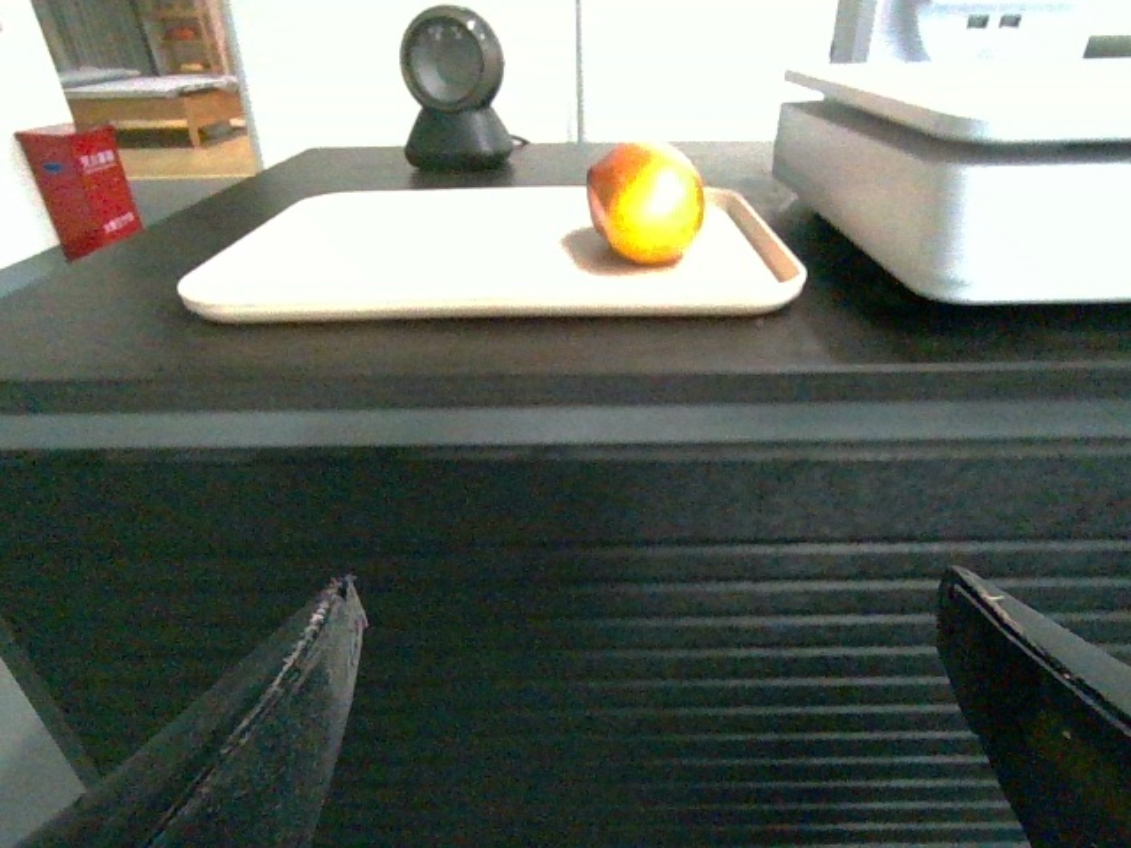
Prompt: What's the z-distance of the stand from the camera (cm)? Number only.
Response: 64.0

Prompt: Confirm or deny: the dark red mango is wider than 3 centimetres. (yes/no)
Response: Yes

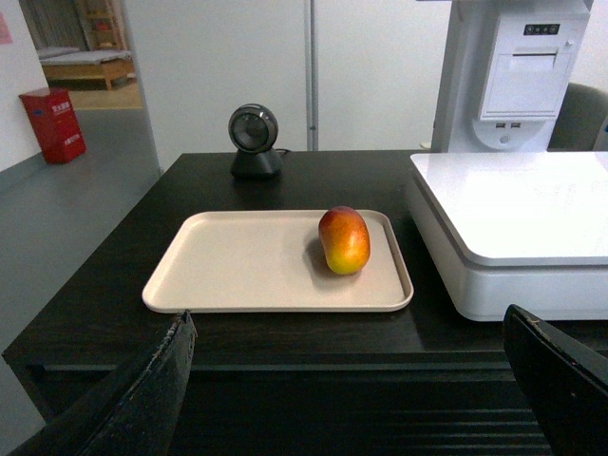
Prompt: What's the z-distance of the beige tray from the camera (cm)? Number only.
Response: 47.8

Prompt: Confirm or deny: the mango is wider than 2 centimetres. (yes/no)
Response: Yes

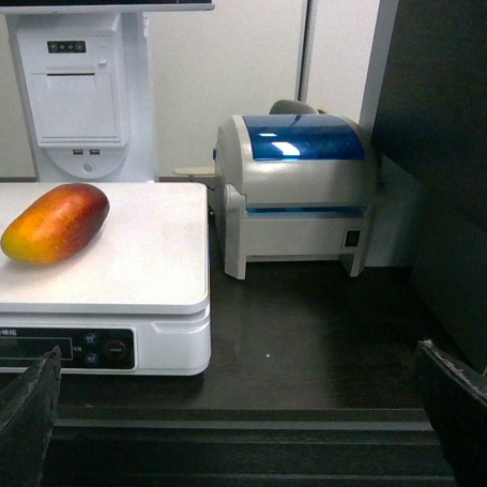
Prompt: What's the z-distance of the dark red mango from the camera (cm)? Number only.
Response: 37.3

